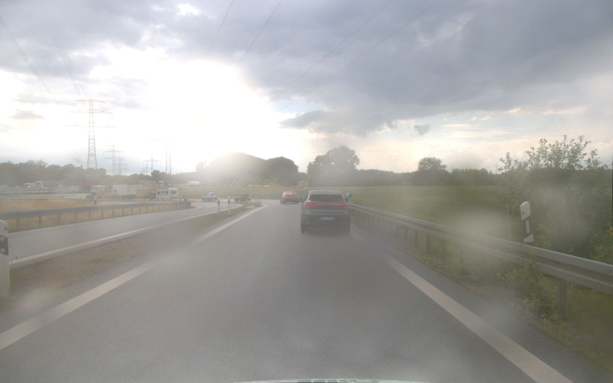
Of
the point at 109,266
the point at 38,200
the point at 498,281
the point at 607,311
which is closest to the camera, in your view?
the point at 607,311

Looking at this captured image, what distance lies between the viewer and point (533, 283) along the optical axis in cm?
866

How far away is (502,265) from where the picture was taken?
27.9 ft

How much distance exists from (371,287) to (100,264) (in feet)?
19.9

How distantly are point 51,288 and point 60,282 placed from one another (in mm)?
140

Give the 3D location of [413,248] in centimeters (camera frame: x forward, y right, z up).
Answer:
(1398, 276, -155)

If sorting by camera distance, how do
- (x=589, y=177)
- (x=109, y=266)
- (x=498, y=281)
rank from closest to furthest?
(x=498, y=281) → (x=109, y=266) → (x=589, y=177)

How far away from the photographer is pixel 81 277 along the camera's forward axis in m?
9.14

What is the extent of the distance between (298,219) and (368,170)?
23.2 metres

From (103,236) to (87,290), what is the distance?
9.18 metres

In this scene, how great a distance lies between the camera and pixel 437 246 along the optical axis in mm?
13141

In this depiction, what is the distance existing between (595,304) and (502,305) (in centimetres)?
133

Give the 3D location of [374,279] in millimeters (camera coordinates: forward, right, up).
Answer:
(8861, 1081, -1487)

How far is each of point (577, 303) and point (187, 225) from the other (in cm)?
1802

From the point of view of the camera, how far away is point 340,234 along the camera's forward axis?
17344 millimetres

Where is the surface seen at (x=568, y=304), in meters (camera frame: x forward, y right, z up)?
(6.55, 3.26, -1.41)

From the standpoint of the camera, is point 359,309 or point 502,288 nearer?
point 359,309

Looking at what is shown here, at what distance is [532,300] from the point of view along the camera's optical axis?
6992 millimetres

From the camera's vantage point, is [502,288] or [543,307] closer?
[543,307]

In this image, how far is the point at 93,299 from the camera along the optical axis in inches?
279

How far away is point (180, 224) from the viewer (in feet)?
75.5

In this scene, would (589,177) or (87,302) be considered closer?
(87,302)

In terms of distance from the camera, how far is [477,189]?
7.52m
